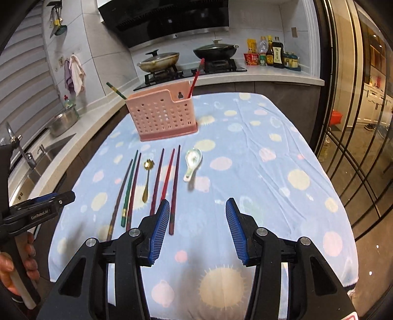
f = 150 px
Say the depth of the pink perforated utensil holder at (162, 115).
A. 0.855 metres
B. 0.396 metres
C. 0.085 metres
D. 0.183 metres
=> B
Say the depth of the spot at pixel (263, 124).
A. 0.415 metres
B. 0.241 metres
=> A
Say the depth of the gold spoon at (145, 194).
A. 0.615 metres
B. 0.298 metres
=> B
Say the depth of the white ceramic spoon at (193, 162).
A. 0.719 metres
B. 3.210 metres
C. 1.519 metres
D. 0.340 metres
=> D
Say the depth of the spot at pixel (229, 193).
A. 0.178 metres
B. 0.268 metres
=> B
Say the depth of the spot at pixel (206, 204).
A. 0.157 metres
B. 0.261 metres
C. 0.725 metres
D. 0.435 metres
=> B
